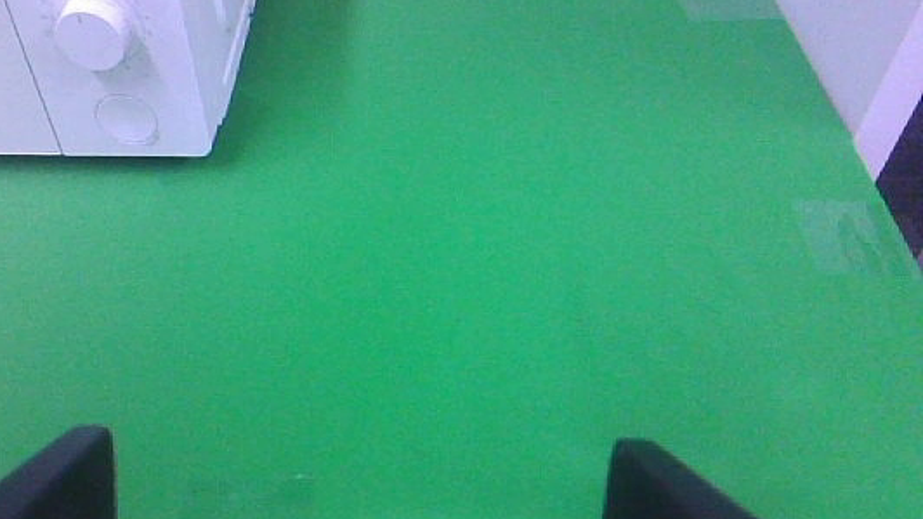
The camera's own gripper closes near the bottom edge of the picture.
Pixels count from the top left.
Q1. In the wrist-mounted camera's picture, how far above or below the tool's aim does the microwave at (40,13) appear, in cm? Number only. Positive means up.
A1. +3.3

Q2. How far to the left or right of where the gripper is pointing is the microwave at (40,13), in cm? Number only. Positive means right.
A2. -16.1

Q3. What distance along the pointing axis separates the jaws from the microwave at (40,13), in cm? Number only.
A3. 37.0

